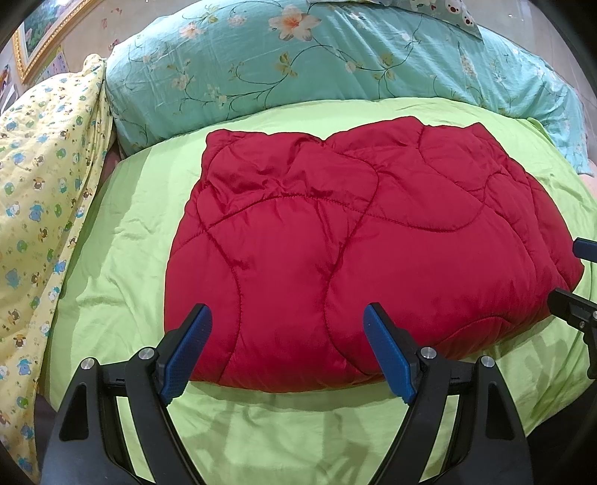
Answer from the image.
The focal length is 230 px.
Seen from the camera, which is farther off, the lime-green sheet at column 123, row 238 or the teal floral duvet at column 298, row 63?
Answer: The teal floral duvet
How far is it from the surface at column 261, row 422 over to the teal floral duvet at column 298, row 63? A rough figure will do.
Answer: 0.65 m
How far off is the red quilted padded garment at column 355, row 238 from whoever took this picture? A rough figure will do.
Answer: 0.17 m
